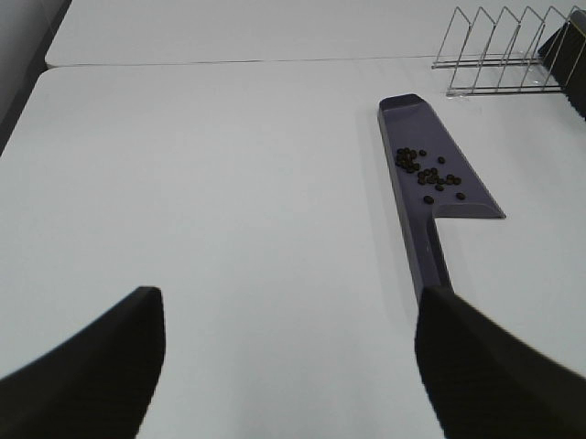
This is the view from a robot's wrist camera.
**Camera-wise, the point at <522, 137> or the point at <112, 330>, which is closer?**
The point at <112, 330>, by the look of it.

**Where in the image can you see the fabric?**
I can't spot any fabric.

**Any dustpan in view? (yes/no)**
Yes

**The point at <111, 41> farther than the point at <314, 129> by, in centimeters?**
The point at <111, 41> sits 12.2 centimetres further back.

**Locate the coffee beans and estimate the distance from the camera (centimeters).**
<428, 174>, 51.9 centimetres

